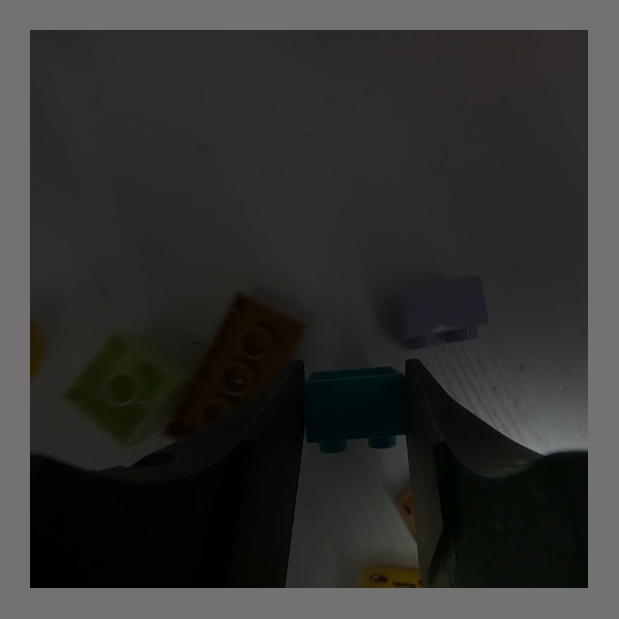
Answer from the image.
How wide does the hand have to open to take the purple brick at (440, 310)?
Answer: 3.3 centimeters
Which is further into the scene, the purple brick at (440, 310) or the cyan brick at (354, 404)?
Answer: The purple brick
